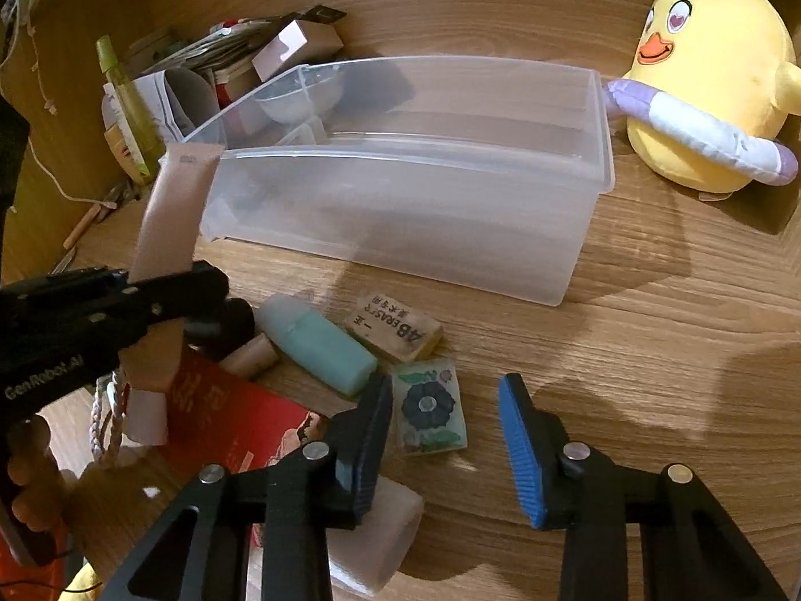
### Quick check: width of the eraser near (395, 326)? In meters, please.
0.026 meters

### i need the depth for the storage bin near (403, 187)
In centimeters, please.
13.5 centimeters

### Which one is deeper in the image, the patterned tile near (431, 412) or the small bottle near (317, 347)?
the small bottle

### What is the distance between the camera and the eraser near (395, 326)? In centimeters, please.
15.2 centimeters

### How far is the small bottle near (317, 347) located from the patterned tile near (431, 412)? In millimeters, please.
58 millimeters

